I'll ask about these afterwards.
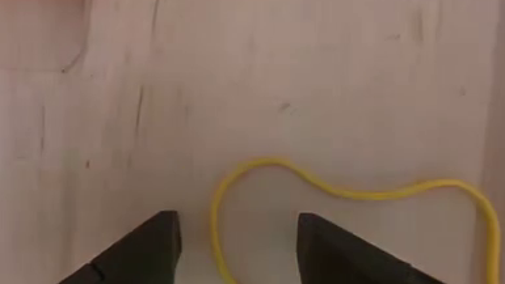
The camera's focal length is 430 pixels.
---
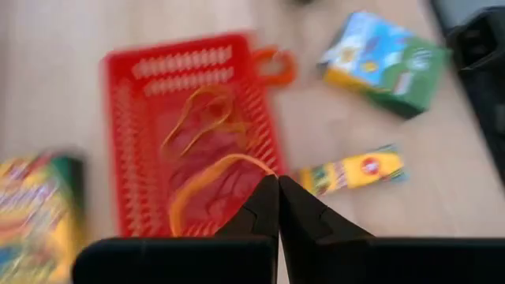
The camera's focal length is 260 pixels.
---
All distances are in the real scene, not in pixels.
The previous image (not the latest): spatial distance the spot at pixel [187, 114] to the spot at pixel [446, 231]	3 inches
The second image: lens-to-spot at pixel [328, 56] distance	9 inches
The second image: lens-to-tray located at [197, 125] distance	9 inches
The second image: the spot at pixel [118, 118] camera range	7 inches
